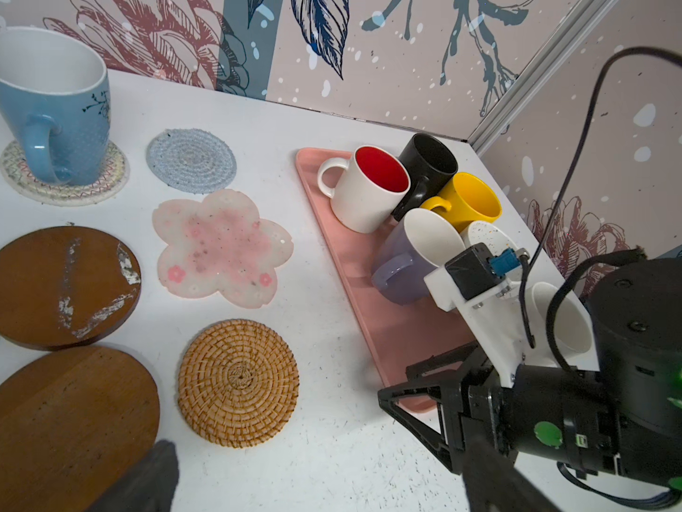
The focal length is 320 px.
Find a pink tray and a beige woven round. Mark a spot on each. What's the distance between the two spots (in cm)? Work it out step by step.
Pink tray: at (412, 332), depth: about 39.8 cm
Beige woven round: at (237, 371), depth: about 28.7 cm
Gap in the image plane: about 19.2 cm
Depth gap = 39.8 - 28.7 = 11.1 cm
Straight-line distance = sqrt(gap in the image plane^2 + depth gap^2) = sqrt(19.2^2 + 11.1^2) = 22.2 cm
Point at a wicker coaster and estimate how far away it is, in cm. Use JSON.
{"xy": [55, 194], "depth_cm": 30.7}
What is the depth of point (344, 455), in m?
0.290
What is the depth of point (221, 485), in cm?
24.4
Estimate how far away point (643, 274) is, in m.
0.158
